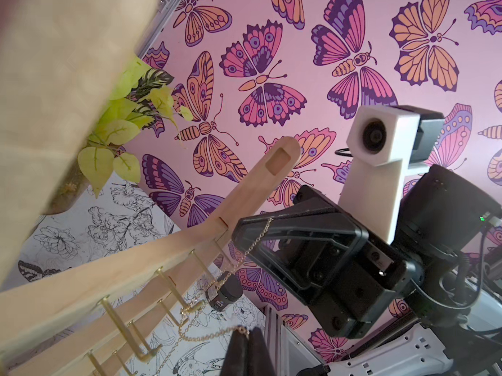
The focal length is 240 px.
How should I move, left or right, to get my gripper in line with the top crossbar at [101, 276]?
left

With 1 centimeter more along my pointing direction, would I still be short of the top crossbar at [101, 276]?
yes

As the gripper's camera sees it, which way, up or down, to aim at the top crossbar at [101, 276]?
up

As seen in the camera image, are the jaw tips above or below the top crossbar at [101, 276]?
below

